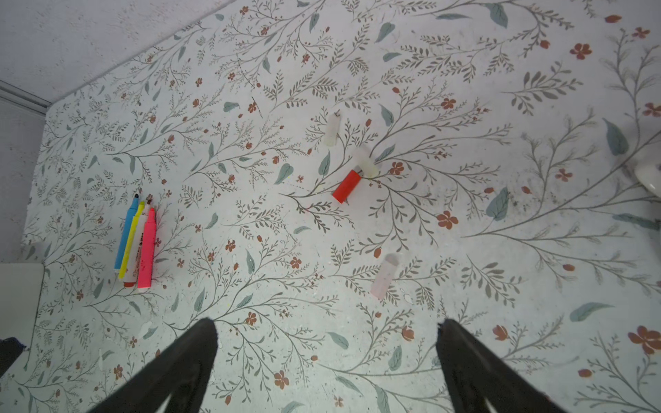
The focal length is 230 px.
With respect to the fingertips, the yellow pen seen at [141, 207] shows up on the left side of the frame.
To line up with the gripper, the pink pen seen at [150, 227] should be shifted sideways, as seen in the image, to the right.
